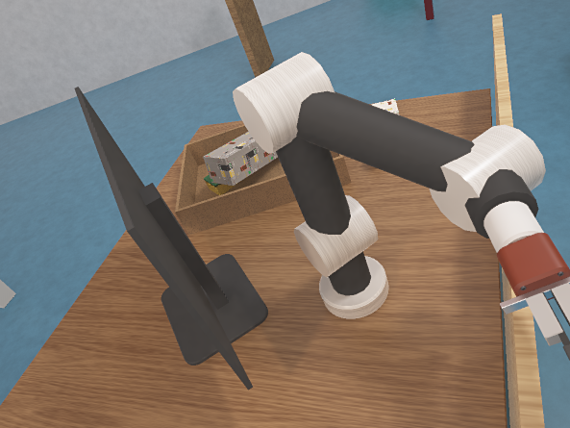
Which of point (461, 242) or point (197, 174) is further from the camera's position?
point (197, 174)

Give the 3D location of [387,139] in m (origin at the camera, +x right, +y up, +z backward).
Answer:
(0.121, 0.087, -0.537)

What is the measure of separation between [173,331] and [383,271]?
1.342 feet

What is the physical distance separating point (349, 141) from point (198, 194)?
28.96 inches

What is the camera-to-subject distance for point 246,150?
3.585ft

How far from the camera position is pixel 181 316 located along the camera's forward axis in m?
0.907

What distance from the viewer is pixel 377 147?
542 millimetres

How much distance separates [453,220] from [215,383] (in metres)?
0.476

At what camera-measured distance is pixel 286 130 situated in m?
0.562

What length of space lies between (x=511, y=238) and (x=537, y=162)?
124 millimetres

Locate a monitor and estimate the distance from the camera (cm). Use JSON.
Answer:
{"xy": [233, 280], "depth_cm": 93.4}

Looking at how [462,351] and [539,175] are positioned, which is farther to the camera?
[462,351]

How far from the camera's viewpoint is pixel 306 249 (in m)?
0.738

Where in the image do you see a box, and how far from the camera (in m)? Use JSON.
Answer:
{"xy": [236, 160], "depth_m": 1.075}

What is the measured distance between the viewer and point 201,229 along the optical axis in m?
1.102

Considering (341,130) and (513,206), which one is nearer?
(513,206)

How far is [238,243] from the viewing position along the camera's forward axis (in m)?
1.028

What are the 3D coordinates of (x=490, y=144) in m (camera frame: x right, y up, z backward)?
(0.237, 0.080, -0.521)

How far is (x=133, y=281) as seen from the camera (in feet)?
3.448
